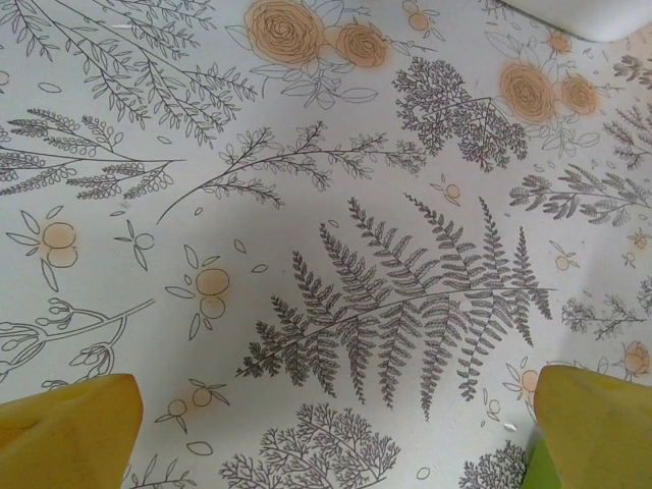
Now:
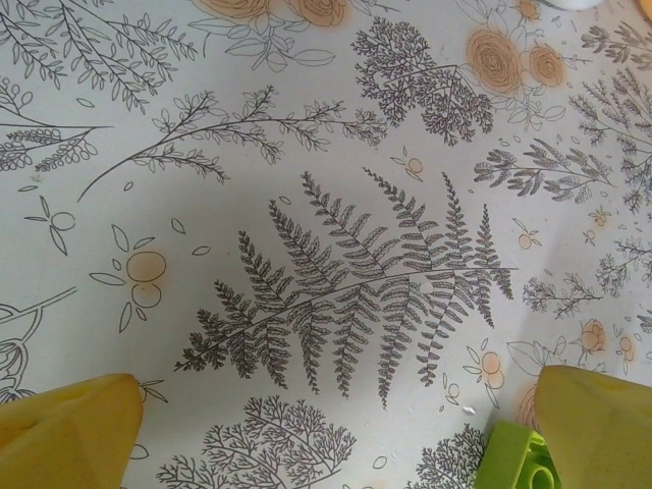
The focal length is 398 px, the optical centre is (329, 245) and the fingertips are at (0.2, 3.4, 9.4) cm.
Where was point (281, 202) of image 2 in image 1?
[330, 225]
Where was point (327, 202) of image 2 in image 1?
[372, 225]
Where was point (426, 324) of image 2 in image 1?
[466, 341]
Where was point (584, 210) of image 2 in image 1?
[622, 233]
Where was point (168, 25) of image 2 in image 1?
[233, 72]
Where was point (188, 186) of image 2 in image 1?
[249, 211]
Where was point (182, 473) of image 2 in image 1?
[242, 471]
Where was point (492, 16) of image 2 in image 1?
[524, 51]
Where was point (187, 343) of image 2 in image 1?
[247, 352]
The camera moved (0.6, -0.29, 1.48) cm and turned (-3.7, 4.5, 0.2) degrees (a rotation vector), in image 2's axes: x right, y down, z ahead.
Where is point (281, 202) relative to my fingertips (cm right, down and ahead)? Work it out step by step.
In image 1: (330, 225)
Lens distortion: small
Corrected for the turn = (330, 225) rotated by (3.7, -4.5, -0.2) degrees = (298, 199)
Parallax in x = 298 - 281 = 17 px
Pixels from centre = 298 - 329 = -31 px
Depth = (focal length · move right - pixels from centre · move ahead) / parallax = (398 · 0.6 - (-31) · 1.48) / 17 = (238.8 - (-45.88)) / 17 = 284.68 / 17 = 16.7 cm
Right of the camera = (x - centre x) · depth / focal length = (281 - 329) · 16.7 / 398 = -2.0 cm
Down from the camera = (y - centre y) · depth / focal length = (202 - 245) · 16.7 / 398 = -1.8 cm
From the fingertips = (right, down, depth) - fingertips = (-2.0, -1.8, 16.7) - (0.2, 3.4, 9.4) = (-2.2, -5.2, 7.3) cm
Between the fingers? no
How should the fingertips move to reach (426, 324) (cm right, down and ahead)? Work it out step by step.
In image 1: (466, 341)
Lens distortion: small
Corrected for the turn = (466, 341) rotated by (3.7, -4.5, -0.2) degrees = (431, 312)
Parallax in y = 312 - 324 = -12 px
Pixels from centre = 312 - 245 = 67 px
Depth = (focal length · move down - pixels from centre · move ahead) / parallax = (398 · (-0.29) - 67 · 1.48) / (-12) = (-115.42 - 99.16) / (-12) = -214.58 / (-12) = 17.9 cm
Right of the camera = (x - centre x) · depth / focal length = (426 - 329) · 17.9 / 398 = 4.4 cm
Down from the camera = (y - centre y) · depth / focal length = (324 - 245) · 17.9 / 398 = 3.6 cm
From the fingertips = (right, down, depth) - fingertips = (4.4, 3.6, 17.9) - (0.2, 3.4, 9.4) = (4.2, 0.2, 8.5) cm
Between the fingers? no
